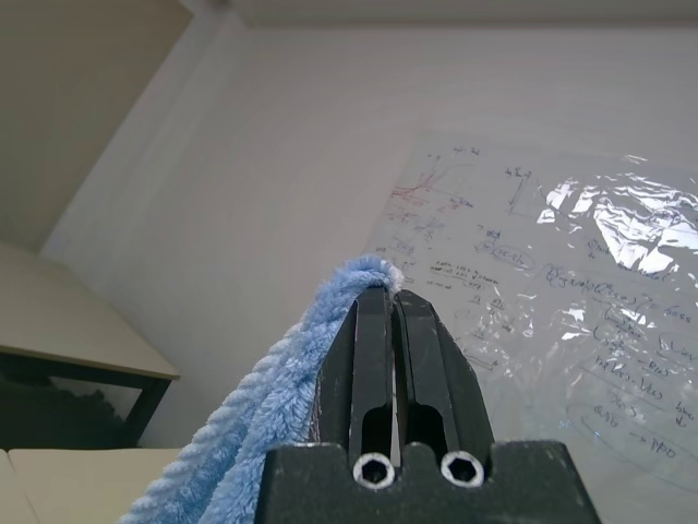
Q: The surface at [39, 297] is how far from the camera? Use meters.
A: 1.19
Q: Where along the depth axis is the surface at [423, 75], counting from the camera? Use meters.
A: 1.61
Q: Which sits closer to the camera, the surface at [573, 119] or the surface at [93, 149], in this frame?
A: surface at [573, 119]
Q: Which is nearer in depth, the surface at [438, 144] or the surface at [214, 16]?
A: surface at [438, 144]
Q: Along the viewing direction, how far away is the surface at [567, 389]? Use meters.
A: 1.01
